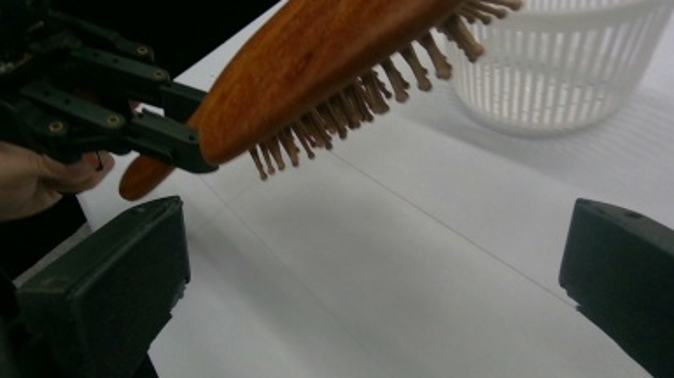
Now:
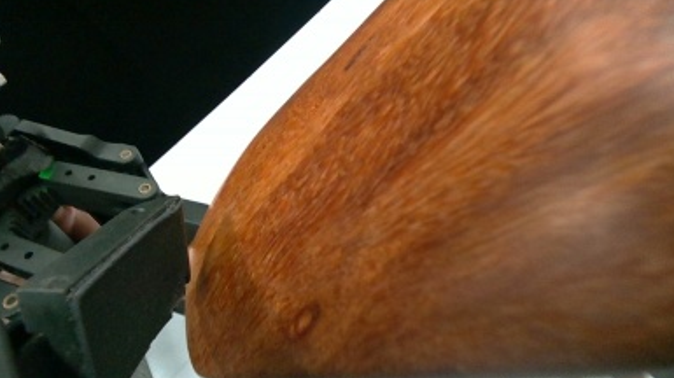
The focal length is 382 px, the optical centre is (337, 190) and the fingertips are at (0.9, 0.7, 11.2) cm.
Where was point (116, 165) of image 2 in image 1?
[134, 56]
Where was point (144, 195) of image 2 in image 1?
[157, 78]
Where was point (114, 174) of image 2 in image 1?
[133, 61]
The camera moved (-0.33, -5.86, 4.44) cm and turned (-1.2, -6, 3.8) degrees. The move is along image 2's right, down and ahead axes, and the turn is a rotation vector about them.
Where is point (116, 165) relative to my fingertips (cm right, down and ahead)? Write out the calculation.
In image 1: (134, 56)
Lens distortion: small
Corrected for the turn = (134, 56) rotated by (1.2, 6, -3.8) degrees = (173, 66)
Disparity in y = 66 - 165 = -99 px
Pixels from centre = 66 - 190 = -124 px
Depth = (focal length · move down - pixels from centre · move ahead) / disparity = (382 · (-5.86) - (-124) · 4.44) / (-99) = (-2238.52 - (-550.56)) / (-99) = -1687.96 / (-99) = 17.1 cm
Right of the camera = (x - centre x) · depth / focal length = (116 - 337) · 17.1 / 382 = -9.9 cm
Down from the camera = (y - centre y) · depth / focal length = (165 - 190) · 17.1 / 382 = -1.1 cm
From the fingertips = (right, down, depth) - fingertips = (-9.9, -1.1, 17.1) - (0.9, 0.7, 11.2) = (-10.8, -1.8, 5.9) cm
Between the fingers? no
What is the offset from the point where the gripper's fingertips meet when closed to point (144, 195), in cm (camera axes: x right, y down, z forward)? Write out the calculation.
In image 1: (157, 78)
Lens distortion: small
Corrected for the turn = (157, 78) rotated by (1.2, 6, -3.8) degrees = (196, 85)
Disparity in y = 85 - 195 = -110 px
Pixels from centre = 85 - 190 = -105 px
Depth = (focal length · move down - pixels from centre · move ahead) / disparity = (382 · (-5.86) - (-105) · 4.44) / (-110) = (-2238.52 - (-466.2)) / (-110) = -1772.32 / (-110) = 16.1 cm
Right of the camera = (x - centre x) · depth / focal length = (144 - 337) · 16.1 / 382 = -8.1 cm
Down from the camera = (y - centre y) · depth / focal length = (195 - 190) · 16.1 / 382 = 0.2 cm
From the fingertips = (right, down, depth) - fingertips = (-8.1, 0.2, 16.1) - (0.9, 0.7, 11.2) = (-9.0, -0.5, 4.9) cm
Between the fingers? no
